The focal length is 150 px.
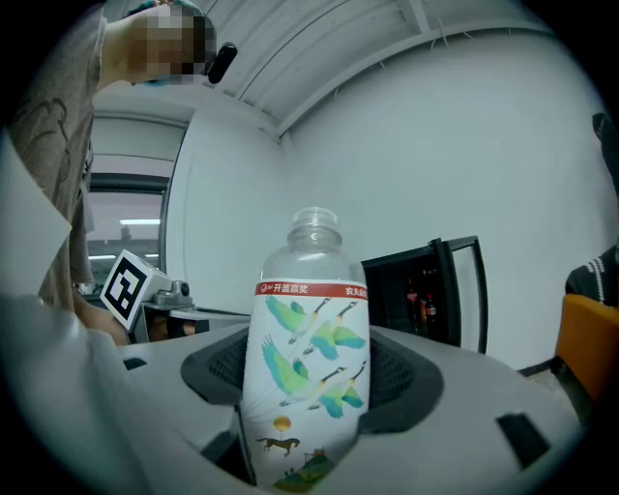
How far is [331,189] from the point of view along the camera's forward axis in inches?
45.09

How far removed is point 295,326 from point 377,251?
96.9 centimetres

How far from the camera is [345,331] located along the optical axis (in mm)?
70

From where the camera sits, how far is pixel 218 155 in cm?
91.5

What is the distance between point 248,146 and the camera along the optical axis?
115.0 cm

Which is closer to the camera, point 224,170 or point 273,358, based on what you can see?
point 273,358

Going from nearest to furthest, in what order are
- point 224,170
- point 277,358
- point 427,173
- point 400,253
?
point 277,358, point 400,253, point 427,173, point 224,170

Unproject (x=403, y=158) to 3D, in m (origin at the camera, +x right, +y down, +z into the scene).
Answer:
(0.636, -0.619, 0.796)

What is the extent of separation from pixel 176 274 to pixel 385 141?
158.0 centimetres

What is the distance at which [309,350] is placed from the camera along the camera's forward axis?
0.204ft

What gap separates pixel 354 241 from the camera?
1.02 metres

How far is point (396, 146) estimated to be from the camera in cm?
81.9

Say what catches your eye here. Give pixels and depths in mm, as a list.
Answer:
- white bird-print label [307,357]: 61 mm

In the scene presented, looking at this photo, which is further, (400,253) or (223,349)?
(400,253)

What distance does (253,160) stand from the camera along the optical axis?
3.828ft

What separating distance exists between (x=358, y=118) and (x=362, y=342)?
154.2 cm

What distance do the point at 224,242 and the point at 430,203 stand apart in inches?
50.88

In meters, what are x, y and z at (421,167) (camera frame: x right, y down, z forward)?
(0.713, -0.523, 0.731)
